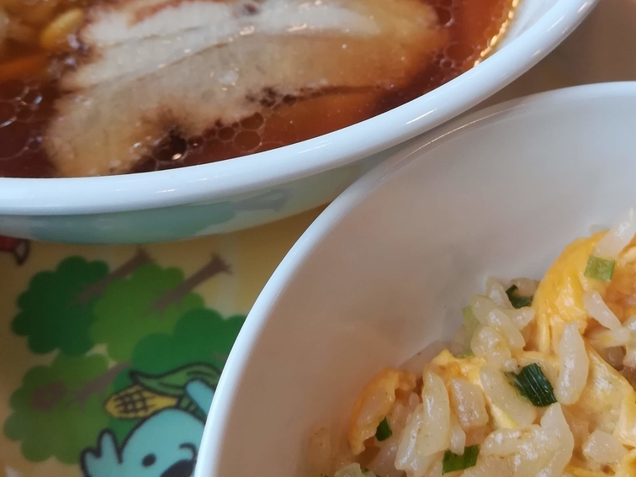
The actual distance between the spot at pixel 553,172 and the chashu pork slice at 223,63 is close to 2.2 inches.
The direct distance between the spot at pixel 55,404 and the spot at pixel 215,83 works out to 2.2 inches.
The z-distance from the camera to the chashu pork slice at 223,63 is 6.8 inches.
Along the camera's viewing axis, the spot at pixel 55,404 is 6.0 inches out.
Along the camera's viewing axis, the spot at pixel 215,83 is 6.7 inches out.
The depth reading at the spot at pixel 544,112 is 5.9 inches.
